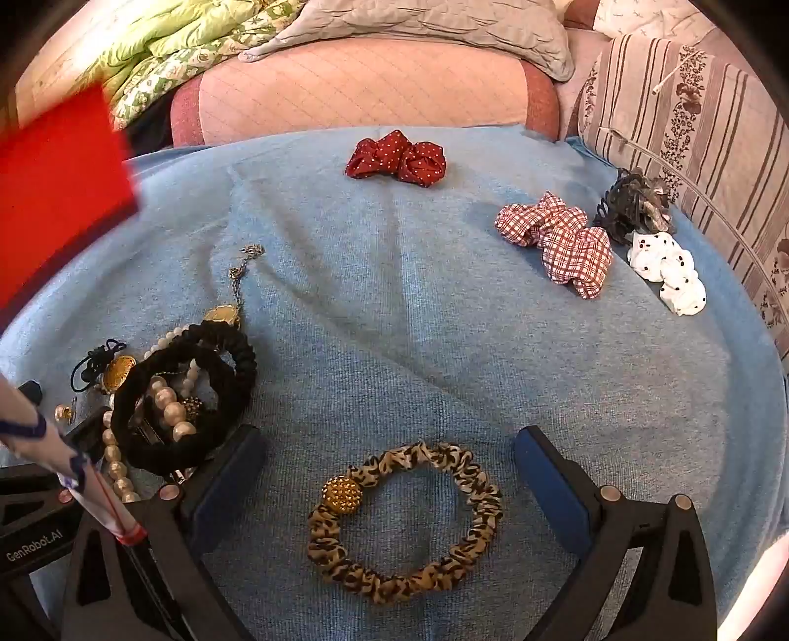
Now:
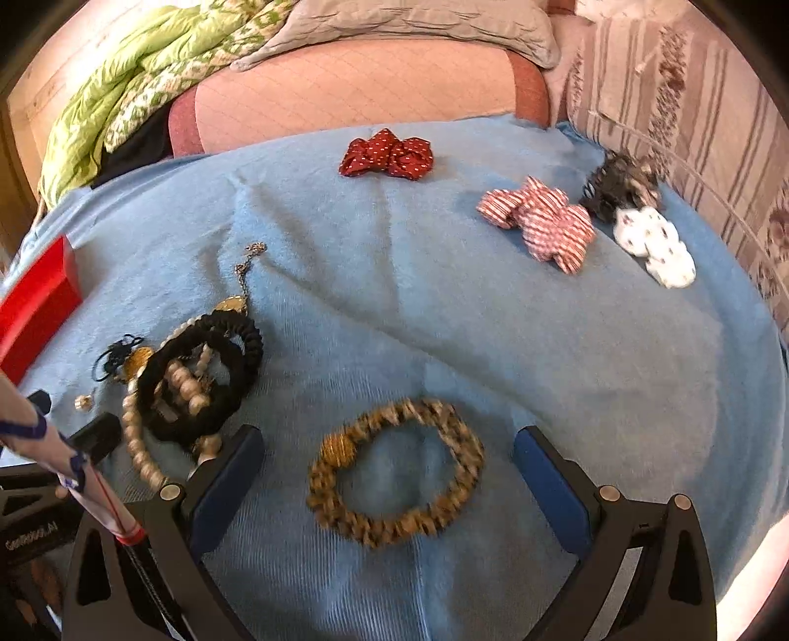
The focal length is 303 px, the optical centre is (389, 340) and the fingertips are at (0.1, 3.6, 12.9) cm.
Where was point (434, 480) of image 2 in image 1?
[449, 533]
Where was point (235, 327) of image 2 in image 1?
[226, 342]
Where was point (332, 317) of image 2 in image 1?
[334, 337]
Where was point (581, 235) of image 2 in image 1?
[601, 258]
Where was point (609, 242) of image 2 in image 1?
[625, 266]
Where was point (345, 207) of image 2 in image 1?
[350, 212]
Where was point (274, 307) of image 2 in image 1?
[270, 321]
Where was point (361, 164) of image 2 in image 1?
[370, 166]
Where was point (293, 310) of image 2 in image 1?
[290, 326]
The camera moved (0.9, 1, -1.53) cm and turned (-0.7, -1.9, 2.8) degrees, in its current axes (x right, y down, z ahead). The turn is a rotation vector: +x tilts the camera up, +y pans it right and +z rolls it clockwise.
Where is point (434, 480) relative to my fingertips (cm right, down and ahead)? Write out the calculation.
Same point in image 1: (449, 533)
Lens distortion: too large to triangulate
Depth by eye ≈ 10.5 cm
Right of the camera ≈ 1.7 cm
Down from the camera ≈ 5.3 cm
From the fingertips = (right, down, depth) - fingertips = (1.7, 5.3, 10.5) - (0.1, 3.6, 12.9) = (1.6, 1.7, -2.4) cm
Between the fingers? maybe
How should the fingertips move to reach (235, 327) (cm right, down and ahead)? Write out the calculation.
Same point in image 1: (226, 342)
Lens distortion: too large to triangulate
Depth by eye ≈ 14.5 cm
Right of the camera ≈ -8.1 cm
Down from the camera ≈ -0.7 cm
From the fingertips = (right, down, depth) - fingertips = (-8.1, -0.7, 14.5) - (0.1, 3.6, 12.9) = (-8.2, -4.3, 1.6) cm
Between the fingers? no
